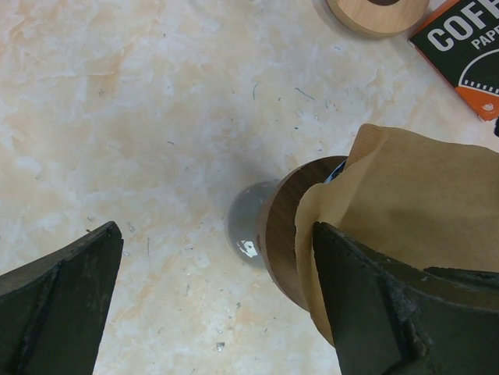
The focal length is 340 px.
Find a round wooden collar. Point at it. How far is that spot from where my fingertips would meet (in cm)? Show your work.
Where the fingertips would meet: pixel (216, 231), depth ≈ 14.9 cm
Round wooden collar: pixel (377, 19), depth ≈ 34.9 cm
Ahead = object depth - fingertip depth = 34.9 - 14.9 = 20.0 cm
Right of the fingertips ≈ 16.8 cm
Down from the fingertips ≈ -19.5 cm
Straight-line distance = sqrt(ahead^2 + right^2 + down^2) = sqrt(20.0^2 + 16.8^2 + (-19.5)^2) = 32.6 cm
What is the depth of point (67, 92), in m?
0.325
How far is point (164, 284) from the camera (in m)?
0.327
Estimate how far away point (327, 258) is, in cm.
12.9
